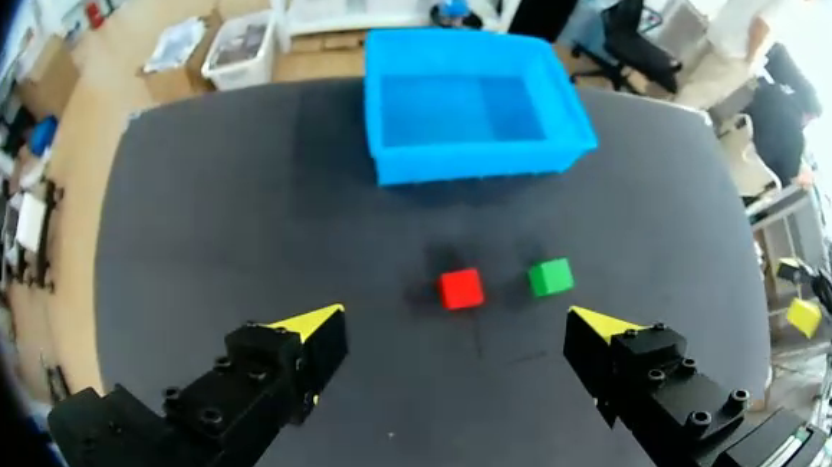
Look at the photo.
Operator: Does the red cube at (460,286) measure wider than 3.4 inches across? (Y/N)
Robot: N
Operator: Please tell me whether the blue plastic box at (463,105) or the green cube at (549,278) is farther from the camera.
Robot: the blue plastic box
